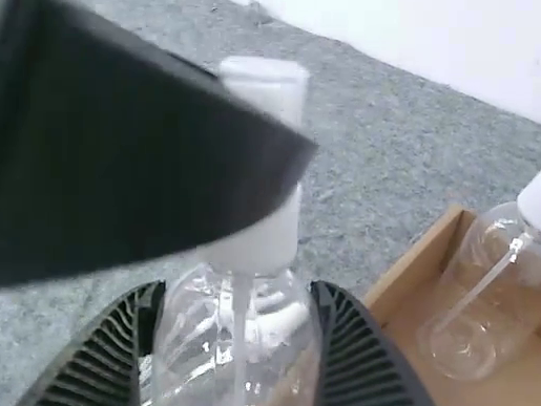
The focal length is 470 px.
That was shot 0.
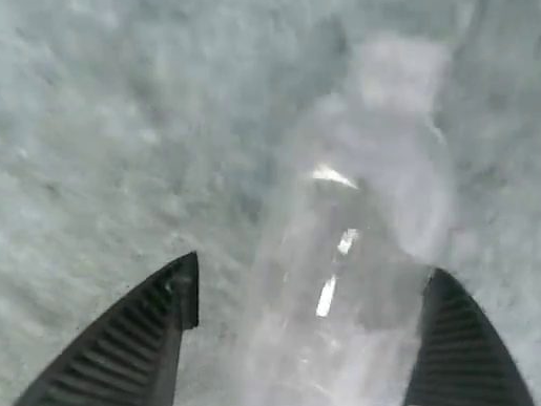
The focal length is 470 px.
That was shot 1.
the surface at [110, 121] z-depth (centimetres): 12.4
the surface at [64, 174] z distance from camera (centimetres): 12.9
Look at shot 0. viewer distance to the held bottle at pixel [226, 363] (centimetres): 12.0
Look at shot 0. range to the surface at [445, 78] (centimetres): 45.5
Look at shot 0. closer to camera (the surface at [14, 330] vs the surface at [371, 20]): surface at [14, 330]
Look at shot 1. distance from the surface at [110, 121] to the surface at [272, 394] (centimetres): 10.3
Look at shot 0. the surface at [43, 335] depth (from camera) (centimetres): 25.4
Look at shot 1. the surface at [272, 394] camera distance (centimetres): 16.1
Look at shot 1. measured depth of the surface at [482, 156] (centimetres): 12.9
